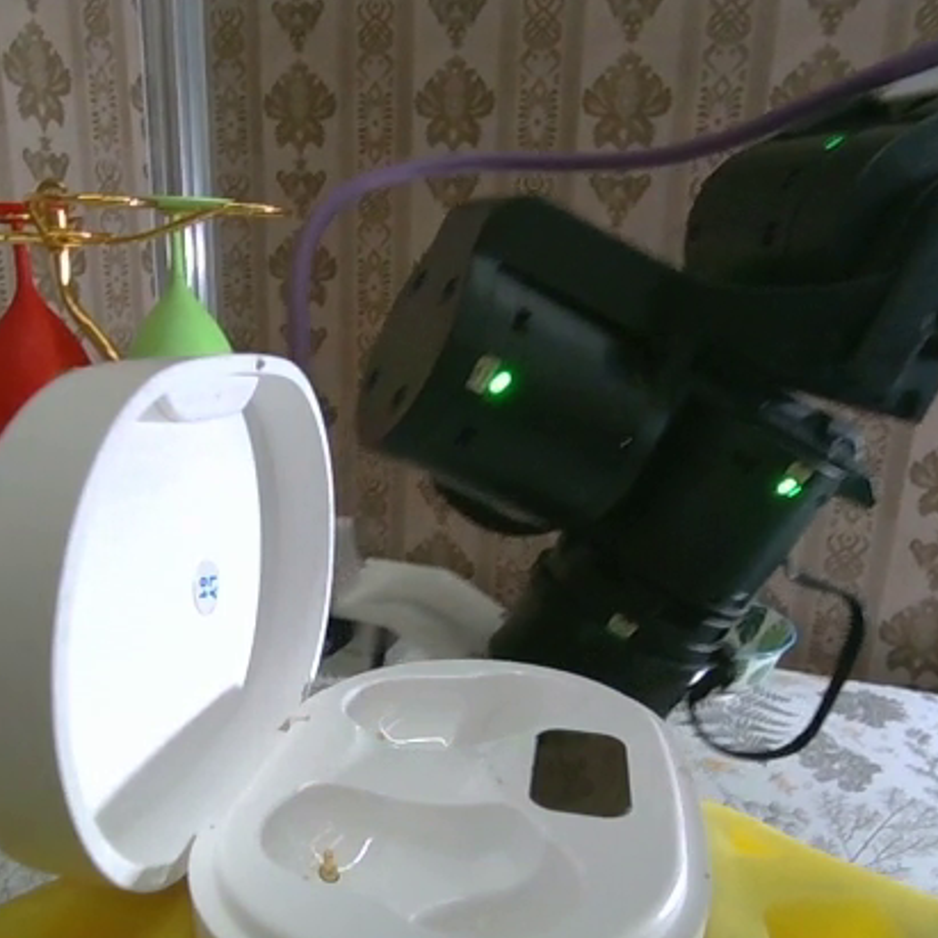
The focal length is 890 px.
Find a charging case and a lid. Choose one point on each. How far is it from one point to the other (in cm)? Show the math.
Charging case: at (441, 863), depth ≈ 6.5 cm
Lid: at (142, 573), depth ≈ 7.7 cm
Difference across the image ≈ 3.3 cm
Depth difference = 7.7 - 6.5 = 1.2 cm
Total distance = sqrt(difference across the image^2 + depth difference^2) = sqrt(3.3^2 + 1.2^2) = 3.5 cm
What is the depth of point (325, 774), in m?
0.075
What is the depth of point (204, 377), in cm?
7.3
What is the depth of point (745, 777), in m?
0.566
